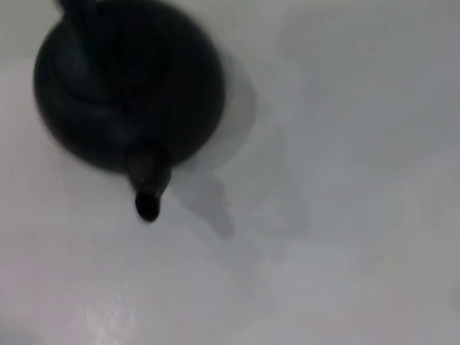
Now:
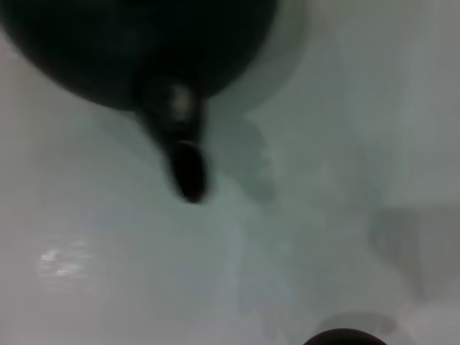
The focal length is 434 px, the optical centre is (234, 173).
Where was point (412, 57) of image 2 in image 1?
[334, 118]
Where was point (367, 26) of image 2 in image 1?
[301, 99]
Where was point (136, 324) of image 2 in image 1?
[140, 319]
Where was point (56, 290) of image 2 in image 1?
[85, 296]
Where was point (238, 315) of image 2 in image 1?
[212, 310]
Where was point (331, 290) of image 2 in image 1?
[279, 289]
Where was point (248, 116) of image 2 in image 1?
[218, 167]
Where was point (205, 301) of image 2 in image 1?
[188, 301]
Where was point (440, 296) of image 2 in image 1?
[362, 292]
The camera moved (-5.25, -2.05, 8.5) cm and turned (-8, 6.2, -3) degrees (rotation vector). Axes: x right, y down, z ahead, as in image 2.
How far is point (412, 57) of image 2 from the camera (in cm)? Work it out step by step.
In image 1: (334, 118)
Lens distortion: small
Without the rotation = (334, 118) rotated by (8, -6.2, 3) degrees = (292, 61)
Disparity in x = 292 − 412 = -120 px
Pixels from centre = 292 − 234 = 58 px
Depth = (focal length × move right − pixels from centre × move ahead) / disparity = (434 × (-5.25) − 58 × 8.5) / (-120) = (-2278.5 − 493) / (-120) = -2771.5 / (-120) = 23.1 cm
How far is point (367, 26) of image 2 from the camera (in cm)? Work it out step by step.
In image 1: (301, 99)
Lens distortion: small
Without the rotation = (301, 99) rotated by (8, -6.2, 3) degrees = (260, 38)
Disparity in x = 260 − 367 = -107 px
Pixels from centre = 260 − 234 = 26 px
Depth = (focal length × move right − pixels from centre × move ahead) / disparity = (434 × (-5.25) − 26 × 8.5) / (-107) = (-2278.5 − 221) / (-107) = -2499.5 / (-107) = 23.4 cm
